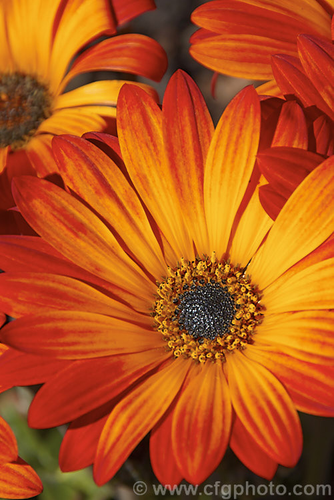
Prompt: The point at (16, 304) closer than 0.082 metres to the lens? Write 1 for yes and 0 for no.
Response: 0

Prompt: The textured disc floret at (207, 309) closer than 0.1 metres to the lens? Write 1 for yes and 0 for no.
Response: 0

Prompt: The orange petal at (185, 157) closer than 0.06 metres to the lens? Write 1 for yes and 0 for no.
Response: 0

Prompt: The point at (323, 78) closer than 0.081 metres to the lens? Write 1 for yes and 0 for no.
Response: 0

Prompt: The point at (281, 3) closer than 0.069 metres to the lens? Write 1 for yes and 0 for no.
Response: 0

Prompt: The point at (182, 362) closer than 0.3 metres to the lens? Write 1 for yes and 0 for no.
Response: 1

